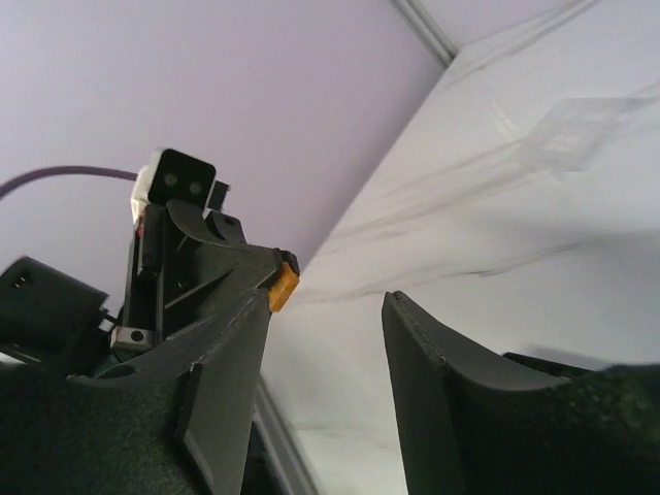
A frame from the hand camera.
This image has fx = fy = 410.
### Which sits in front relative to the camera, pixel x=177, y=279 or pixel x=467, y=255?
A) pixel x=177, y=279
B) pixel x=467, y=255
A

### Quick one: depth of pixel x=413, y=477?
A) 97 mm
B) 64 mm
A

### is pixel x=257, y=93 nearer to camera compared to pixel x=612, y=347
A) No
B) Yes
A

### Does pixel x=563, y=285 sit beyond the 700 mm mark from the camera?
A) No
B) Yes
A

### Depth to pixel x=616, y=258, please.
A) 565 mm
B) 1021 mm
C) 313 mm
C

